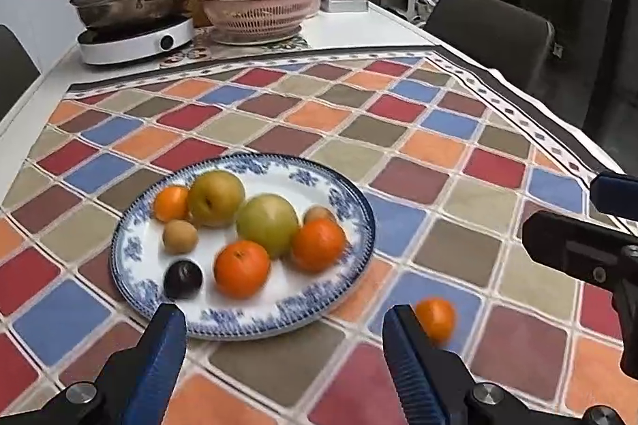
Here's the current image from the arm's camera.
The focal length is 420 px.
Q: What's the grasp width for the orange at (241, 268)? Use a full sentence.
A: The true width of the orange at (241, 268) is 42 mm.
Q: closest to cam between the pink basket and the blue-and-white plate? Use a full sentence.
A: Looking at the pink basket and the blue-and-white plate, what sits nearer the lens is the blue-and-white plate.
Q: Report the point-to-point distance between the orange at (241, 268) and the blue-and-white plate at (290, 298). Use a full sentence.
A: The segment joining the orange at (241, 268) and the blue-and-white plate at (290, 298) has a length of 40 mm.
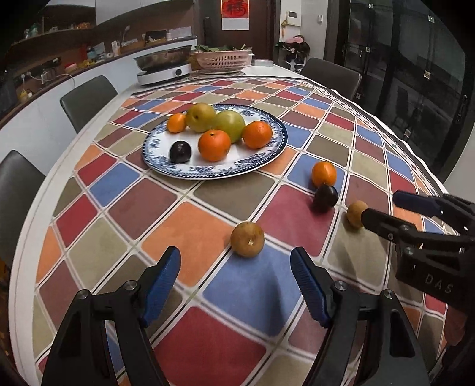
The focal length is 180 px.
Q: What's the grasp width for the brown round fruit at (248, 239)? Use a full sentence.
A: The true width of the brown round fruit at (248, 239) is 26 mm.
Q: closest to cam between the blue-and-white plate and the brown round fruit at (248, 239)? Use a full sentence.
A: Looking at the blue-and-white plate and the brown round fruit at (248, 239), what sits nearer the lens is the brown round fruit.
Q: Report the point-to-point distance between the brown round fruit at (248, 239) and the blue-and-white plate at (243, 160). Use a full sentence.
A: The segment joining the brown round fruit at (248, 239) and the blue-and-white plate at (243, 160) has a length of 113 mm.
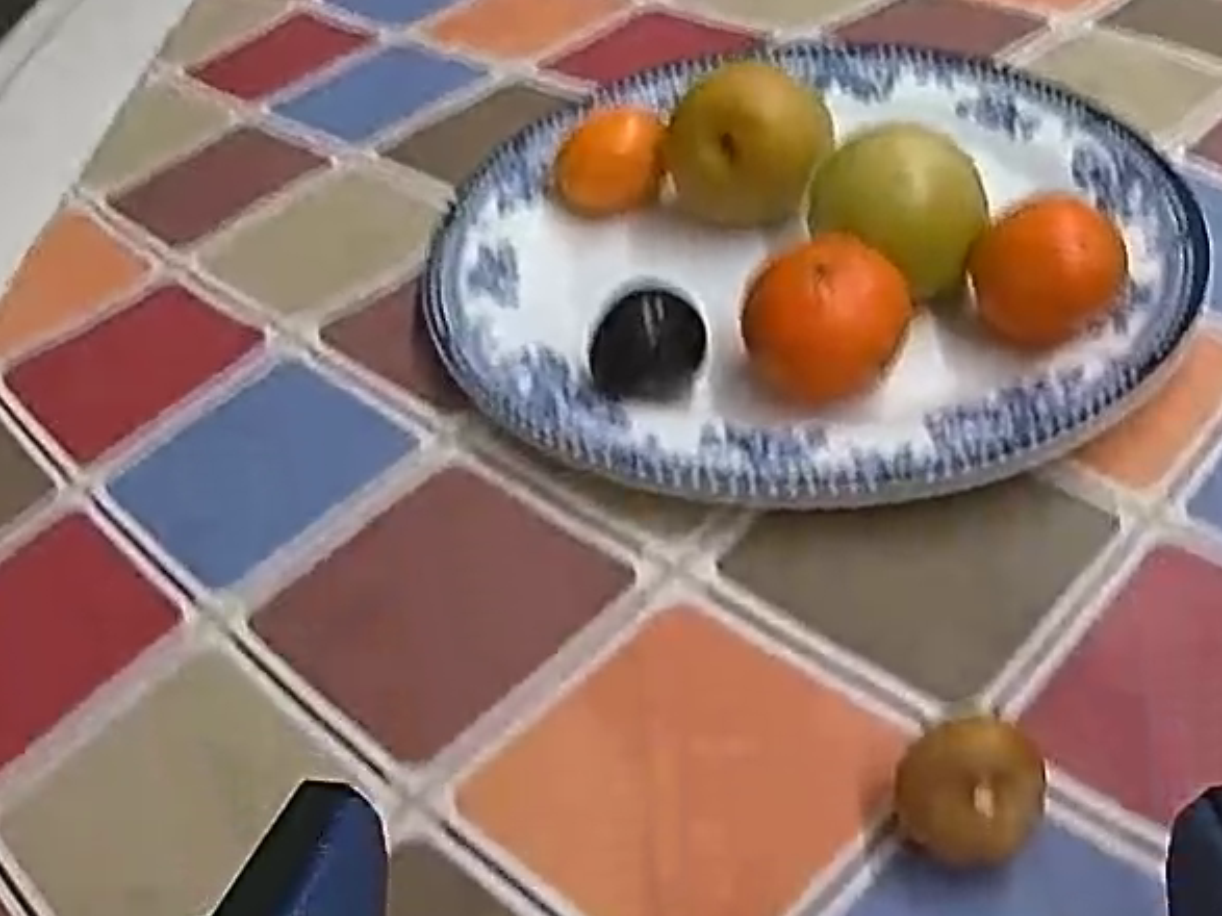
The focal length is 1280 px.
Q: closest to cam between the brown round fruit at (971, 787) and the plate at (519, 282)? Use a full sentence.
A: Looking at the brown round fruit at (971, 787) and the plate at (519, 282), what sits nearer the lens is the brown round fruit.
Q: Report the point-to-point distance between the plate at (519, 282) and the brown round fruit at (971, 787). Use a full sentence.
A: The segment joining the plate at (519, 282) and the brown round fruit at (971, 787) has a length of 203 mm.
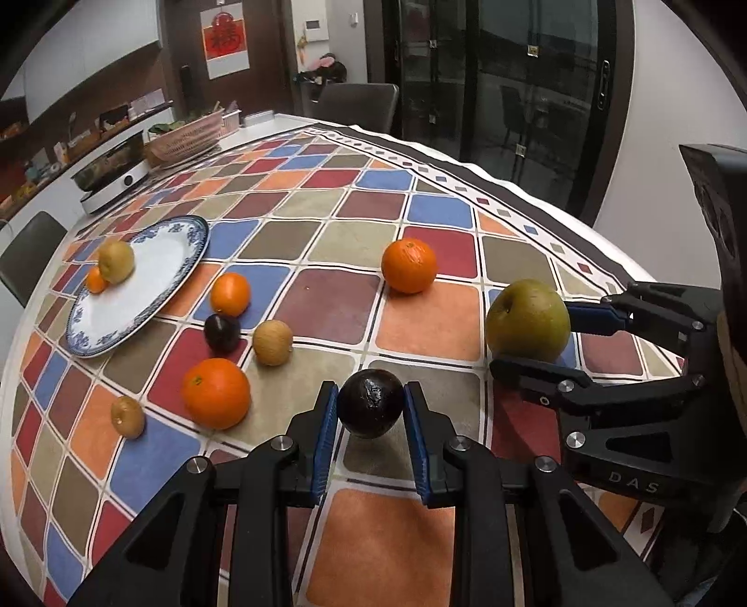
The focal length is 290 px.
Q: closest to cam between the small dark fruit at (372, 397) and the small orange at (232, 292)? Use a full sentence.
A: Looking at the small dark fruit at (372, 397) and the small orange at (232, 292), what sits nearer the lens is the small dark fruit.
Q: Report the point-to-point distance between the plate at (167, 249) and the small orange at (232, 292). Use a full sentence.
A: The segment joining the plate at (167, 249) and the small orange at (232, 292) has a length of 175 mm.
